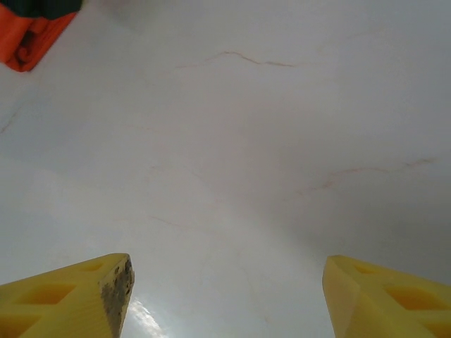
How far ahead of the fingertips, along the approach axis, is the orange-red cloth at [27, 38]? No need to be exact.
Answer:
0.33 m or so.
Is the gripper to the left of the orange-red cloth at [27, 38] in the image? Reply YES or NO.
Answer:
NO
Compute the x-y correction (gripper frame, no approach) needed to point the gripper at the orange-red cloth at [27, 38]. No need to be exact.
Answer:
It's 0.27 m to the left and 0.06 m up.
